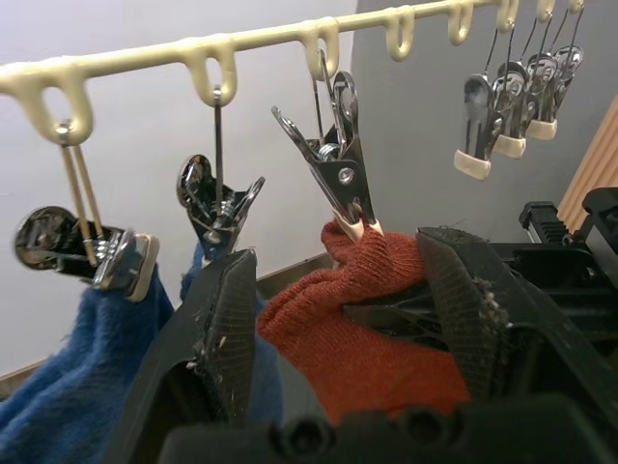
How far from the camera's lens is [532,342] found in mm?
65

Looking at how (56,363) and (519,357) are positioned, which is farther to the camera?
(56,363)

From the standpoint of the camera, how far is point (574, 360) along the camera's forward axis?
2.41 inches

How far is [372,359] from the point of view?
0.415 feet

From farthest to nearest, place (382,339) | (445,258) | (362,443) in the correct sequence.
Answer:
(382,339) → (445,258) → (362,443)

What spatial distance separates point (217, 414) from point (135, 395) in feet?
0.050

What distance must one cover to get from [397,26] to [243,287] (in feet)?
0.427

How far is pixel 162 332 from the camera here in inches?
2.91

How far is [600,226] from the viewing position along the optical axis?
0.123 m

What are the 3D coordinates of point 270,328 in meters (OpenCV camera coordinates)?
(-0.014, 0.034, 0.131)

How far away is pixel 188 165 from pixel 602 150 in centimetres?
44.2

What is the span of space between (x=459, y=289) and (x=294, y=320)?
0.202 feet

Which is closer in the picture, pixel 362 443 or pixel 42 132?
pixel 362 443

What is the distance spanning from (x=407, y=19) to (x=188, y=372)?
158 mm

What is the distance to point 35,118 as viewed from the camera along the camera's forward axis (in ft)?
0.373

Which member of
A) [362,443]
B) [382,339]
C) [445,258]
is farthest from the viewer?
[382,339]

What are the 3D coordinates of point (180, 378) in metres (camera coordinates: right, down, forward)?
(-0.023, 0.026, 0.065)

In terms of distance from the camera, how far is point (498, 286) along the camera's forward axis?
0.241 ft

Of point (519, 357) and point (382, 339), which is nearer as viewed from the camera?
point (519, 357)

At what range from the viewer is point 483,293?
0.239 ft

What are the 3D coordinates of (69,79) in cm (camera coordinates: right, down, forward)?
(-7.1, -4.3, 11.1)

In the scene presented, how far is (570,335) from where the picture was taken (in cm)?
6.4
